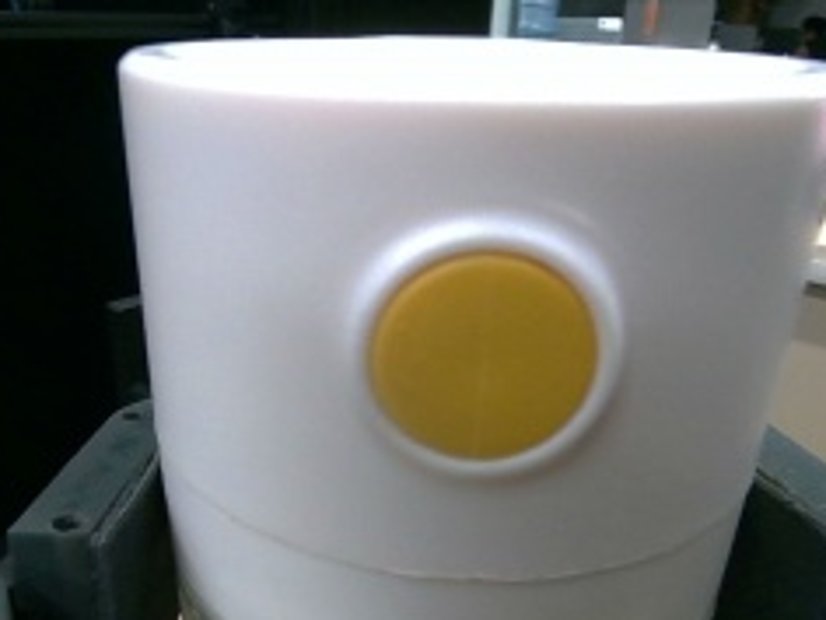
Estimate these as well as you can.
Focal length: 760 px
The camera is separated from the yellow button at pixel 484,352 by 5 centimetres.
